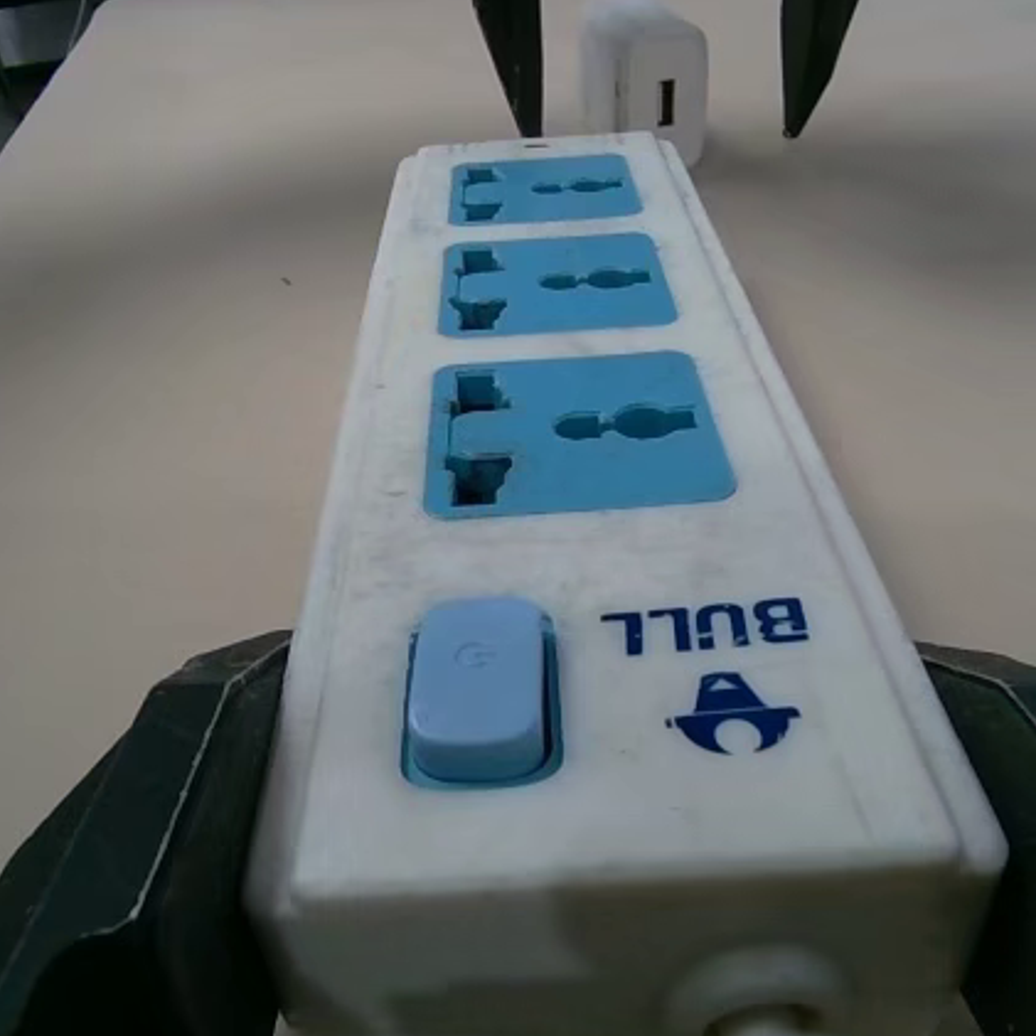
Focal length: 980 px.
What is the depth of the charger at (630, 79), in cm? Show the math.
Real size ≈ 3.2 cm
Edge pixels: (581, 79), (707, 79)
Size in the image = 707 - 581 = 126 px
Distance from the camera = focal length × real size / size in the image = 980 × 3.2 / 126 = 24.9 cm
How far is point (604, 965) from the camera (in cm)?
6.8
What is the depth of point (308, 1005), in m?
0.069
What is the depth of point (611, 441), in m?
0.106
